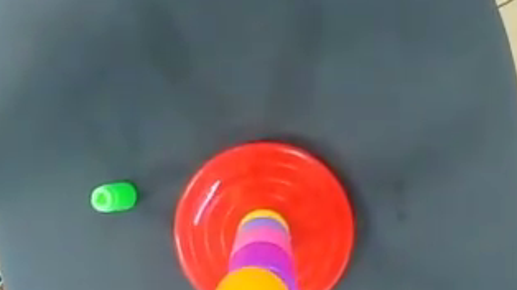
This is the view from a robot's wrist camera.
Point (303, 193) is 2 cm above the table.
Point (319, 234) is 2 cm above the table.
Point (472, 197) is 0 cm above the table.
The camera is 33 cm above the table.
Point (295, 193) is 2 cm above the table.
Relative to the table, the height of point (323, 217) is 2 cm.
